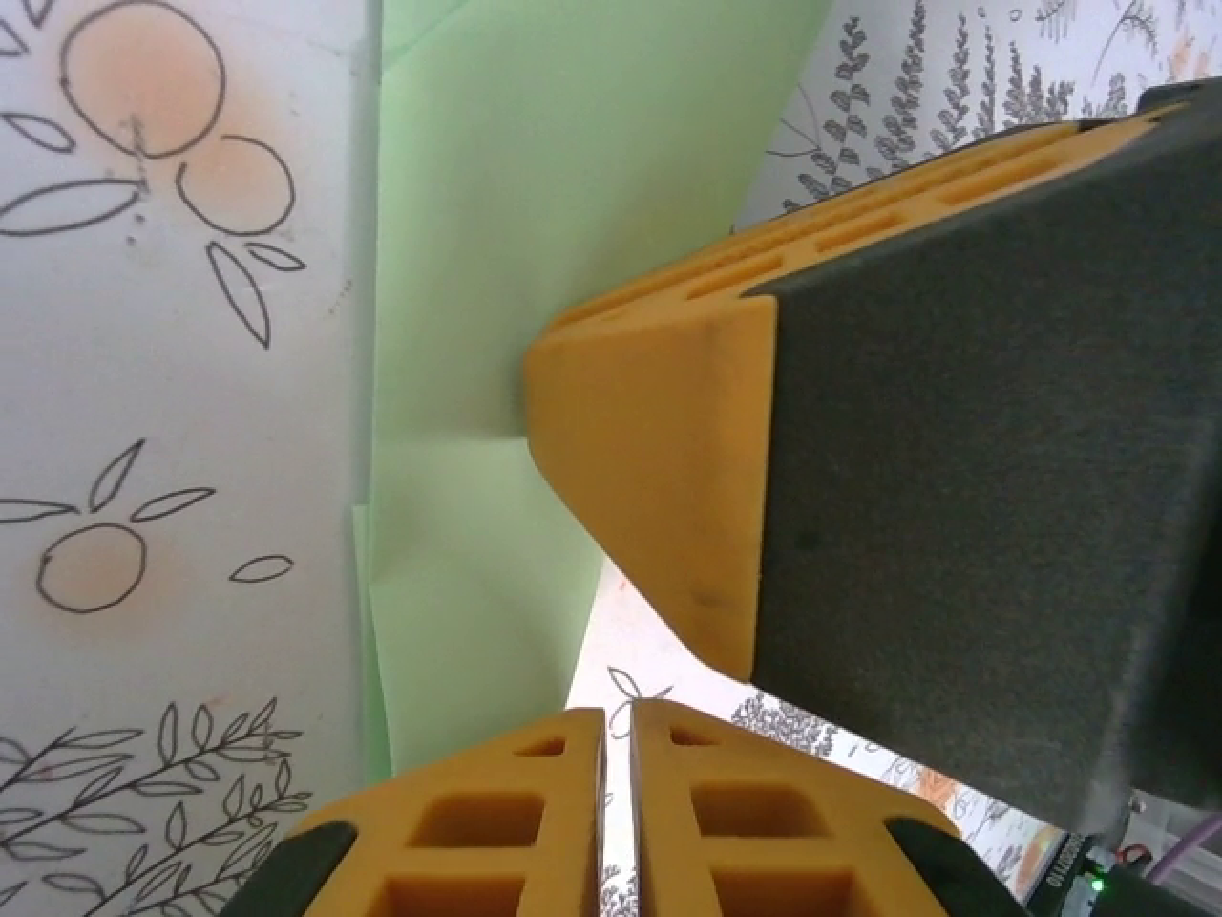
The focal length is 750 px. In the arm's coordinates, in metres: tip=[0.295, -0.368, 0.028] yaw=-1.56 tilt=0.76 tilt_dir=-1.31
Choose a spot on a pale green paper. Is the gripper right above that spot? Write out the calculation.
Pale green paper: at (575, 142)
Going straight down, the gripper lands at: (535, 684)
Error right in the picture ≈ 0.009 m
Error up in the picture ≈ 0.072 m
Picture right, in the arm's axes = (cos(yaw), sin(yaw)) = (cos(-1.56), sin(-1.56)) = (0.011, -1.000)
Picture up, in the arm's axes = (-sin(yaw), cos(yaw)) = (1.000, 0.011)
Move = error right · picture right + error up · picture up = 0.009 · (0.011, -1.000) + 0.072 · (1.000, 0.011) = (0.072, -0.008) m
Target = tip + move = (0.295, -0.368) + (0.072, -0.008) = (0.367, -0.376) m
Length of the move = √(0.072² + (-0.008)²) = 0.072 m
Lined up (within 0.02 m)? 0.072 ≥ 0.02, so no
